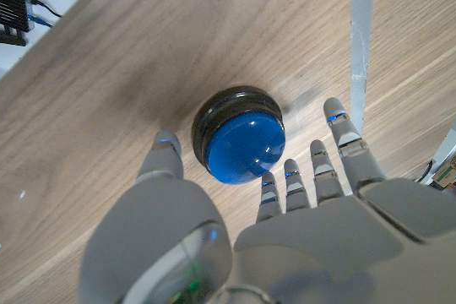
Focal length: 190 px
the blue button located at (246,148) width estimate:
7 centimeters
